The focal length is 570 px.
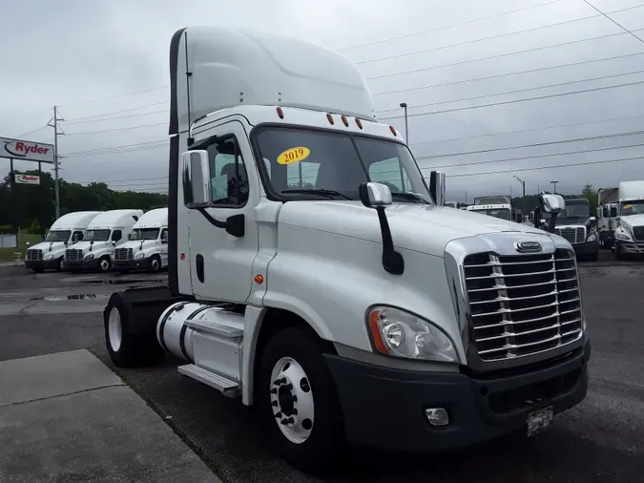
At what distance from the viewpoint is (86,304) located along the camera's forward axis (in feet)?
47.0

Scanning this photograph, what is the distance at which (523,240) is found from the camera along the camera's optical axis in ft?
12.1

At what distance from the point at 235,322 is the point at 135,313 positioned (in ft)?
8.39

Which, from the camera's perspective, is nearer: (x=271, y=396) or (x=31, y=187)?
(x=271, y=396)

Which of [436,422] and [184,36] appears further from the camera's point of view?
[184,36]

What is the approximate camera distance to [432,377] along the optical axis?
10.9 feet

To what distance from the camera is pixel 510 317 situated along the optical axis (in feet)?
11.6

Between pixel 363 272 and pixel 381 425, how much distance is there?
956 millimetres

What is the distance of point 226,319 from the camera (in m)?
5.05

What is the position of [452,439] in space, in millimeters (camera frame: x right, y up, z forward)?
(756, -1145, 3312)

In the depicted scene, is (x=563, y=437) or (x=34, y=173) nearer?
(x=563, y=437)

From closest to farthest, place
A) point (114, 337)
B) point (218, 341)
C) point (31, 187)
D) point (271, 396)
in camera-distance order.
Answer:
point (271, 396) → point (218, 341) → point (114, 337) → point (31, 187)

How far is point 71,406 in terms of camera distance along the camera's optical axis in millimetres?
5605

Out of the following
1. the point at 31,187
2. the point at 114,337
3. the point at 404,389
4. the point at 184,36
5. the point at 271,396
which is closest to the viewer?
the point at 404,389

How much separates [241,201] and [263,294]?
0.88 m

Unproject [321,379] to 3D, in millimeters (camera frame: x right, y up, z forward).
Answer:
(-6, -889, 3691)

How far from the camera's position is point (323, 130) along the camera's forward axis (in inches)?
199

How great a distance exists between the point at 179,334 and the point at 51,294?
1343 cm

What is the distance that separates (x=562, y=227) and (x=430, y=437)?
23.0 meters

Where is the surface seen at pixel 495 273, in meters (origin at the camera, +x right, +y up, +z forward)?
(1.06, -0.20, 3.49)

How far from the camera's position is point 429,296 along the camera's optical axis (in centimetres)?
347

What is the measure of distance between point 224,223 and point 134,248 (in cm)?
2331

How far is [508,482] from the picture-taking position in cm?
383
